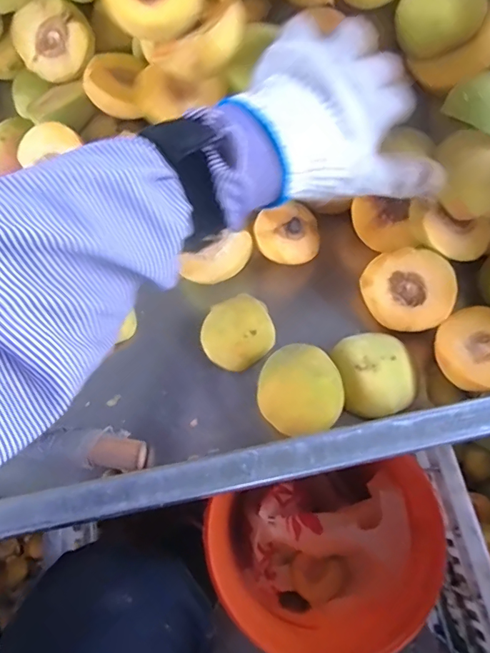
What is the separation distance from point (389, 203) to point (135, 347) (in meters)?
0.272

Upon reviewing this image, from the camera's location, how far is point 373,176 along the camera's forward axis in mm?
308

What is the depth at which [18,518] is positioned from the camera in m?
0.295

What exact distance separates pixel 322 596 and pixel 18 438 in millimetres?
511

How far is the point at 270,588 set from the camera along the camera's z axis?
0.601 metres

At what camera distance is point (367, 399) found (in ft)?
1.083

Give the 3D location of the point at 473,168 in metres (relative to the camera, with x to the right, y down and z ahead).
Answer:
(0.152, -0.105, 0.322)

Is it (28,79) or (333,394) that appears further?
(28,79)

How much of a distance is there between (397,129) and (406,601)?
1.458 ft

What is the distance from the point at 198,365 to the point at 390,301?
9.01 inches

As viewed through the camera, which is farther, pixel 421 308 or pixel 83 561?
pixel 421 308

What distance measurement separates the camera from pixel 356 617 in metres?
0.515

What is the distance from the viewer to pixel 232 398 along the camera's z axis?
53.1 centimetres

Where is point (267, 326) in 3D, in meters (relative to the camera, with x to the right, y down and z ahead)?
(0.017, 0.000, 0.364)

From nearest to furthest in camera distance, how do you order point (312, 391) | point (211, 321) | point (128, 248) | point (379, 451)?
point (128, 248), point (379, 451), point (312, 391), point (211, 321)

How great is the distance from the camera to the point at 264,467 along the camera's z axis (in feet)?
0.976

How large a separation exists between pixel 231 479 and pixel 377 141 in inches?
9.06

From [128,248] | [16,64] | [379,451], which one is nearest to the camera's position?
[128,248]

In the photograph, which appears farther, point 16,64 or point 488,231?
point 16,64

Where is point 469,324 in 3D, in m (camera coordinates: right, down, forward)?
(0.156, -0.001, 0.337)

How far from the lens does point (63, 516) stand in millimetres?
295

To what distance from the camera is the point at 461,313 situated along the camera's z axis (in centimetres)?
34.4

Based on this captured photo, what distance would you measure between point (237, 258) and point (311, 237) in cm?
6.6
